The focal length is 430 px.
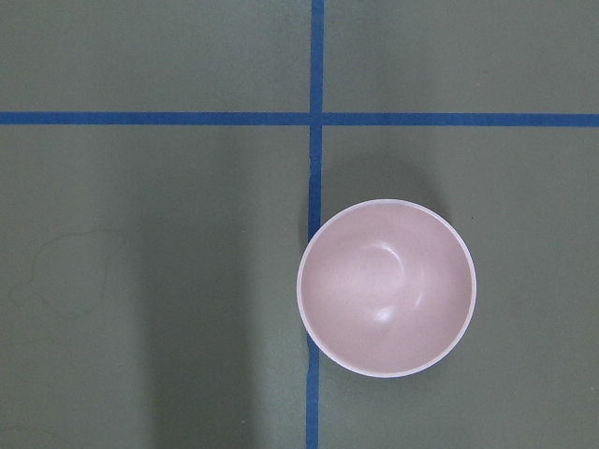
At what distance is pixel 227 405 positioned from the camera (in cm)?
35.9

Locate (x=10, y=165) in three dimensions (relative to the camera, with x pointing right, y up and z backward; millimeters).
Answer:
(-236, 47, -352)

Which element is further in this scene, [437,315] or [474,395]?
[474,395]

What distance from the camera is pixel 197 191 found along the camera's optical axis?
35.2 centimetres

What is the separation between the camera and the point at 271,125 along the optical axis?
0.350m

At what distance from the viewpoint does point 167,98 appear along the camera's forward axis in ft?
1.145

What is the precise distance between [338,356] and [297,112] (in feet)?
0.630

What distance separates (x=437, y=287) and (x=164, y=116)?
10.07 inches

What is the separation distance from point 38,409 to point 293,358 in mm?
218

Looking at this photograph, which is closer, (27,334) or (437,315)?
(437,315)

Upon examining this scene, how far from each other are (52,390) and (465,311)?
1.106 feet

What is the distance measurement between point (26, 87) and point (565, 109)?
436 mm

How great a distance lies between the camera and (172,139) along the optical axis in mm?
351

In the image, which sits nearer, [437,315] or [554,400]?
[437,315]

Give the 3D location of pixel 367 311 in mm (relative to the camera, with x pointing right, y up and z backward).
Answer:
(54, -71, -347)

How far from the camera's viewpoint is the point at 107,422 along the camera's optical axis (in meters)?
0.360

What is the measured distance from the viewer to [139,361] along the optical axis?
14.10 inches

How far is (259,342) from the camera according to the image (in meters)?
0.357

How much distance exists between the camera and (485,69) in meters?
0.346

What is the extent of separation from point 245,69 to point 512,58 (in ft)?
0.702

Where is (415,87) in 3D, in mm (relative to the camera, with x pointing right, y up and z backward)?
(93, 109, -347)
